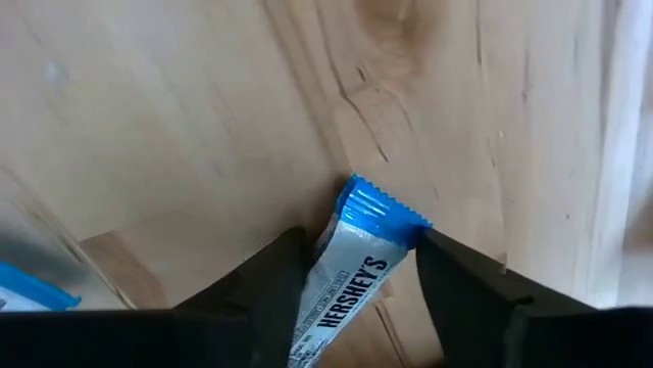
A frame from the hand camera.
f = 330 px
<question>What distance lies between the blue-and-white candy seen at (351, 268) and the tips of the gripper?</question>
<answer>1.2 centimeters</answer>
